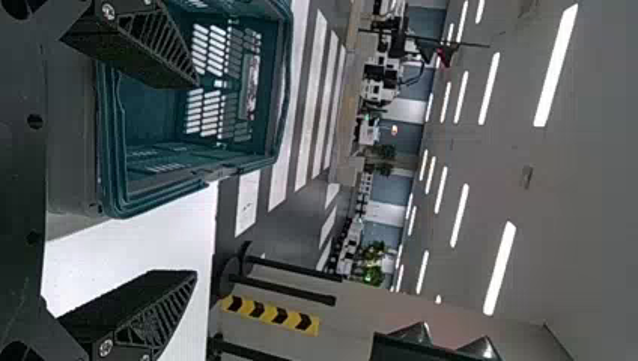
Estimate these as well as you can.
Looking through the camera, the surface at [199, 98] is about 0.47 meters away.
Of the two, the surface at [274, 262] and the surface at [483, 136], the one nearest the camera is the surface at [274, 262].
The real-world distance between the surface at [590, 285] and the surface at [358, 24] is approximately 5.35 meters.
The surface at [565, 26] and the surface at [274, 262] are 3.85 meters apart.
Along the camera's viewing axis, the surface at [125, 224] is 0.41 meters out.
